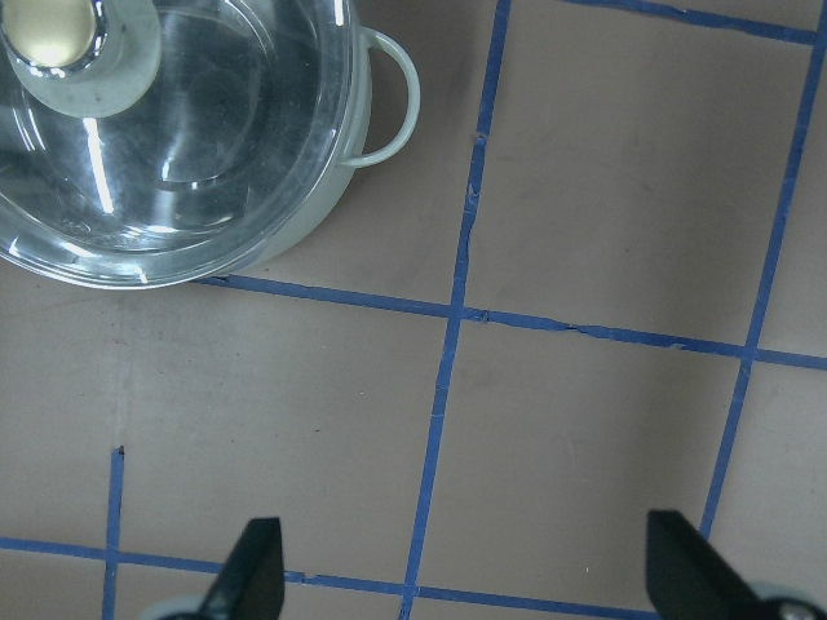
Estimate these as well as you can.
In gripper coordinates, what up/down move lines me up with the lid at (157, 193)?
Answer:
110 mm up
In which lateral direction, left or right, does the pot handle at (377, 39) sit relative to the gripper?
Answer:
left
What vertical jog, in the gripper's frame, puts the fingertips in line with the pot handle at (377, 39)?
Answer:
186 mm up
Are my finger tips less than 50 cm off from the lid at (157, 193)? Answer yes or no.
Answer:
yes
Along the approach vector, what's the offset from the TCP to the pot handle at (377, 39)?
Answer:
170 mm
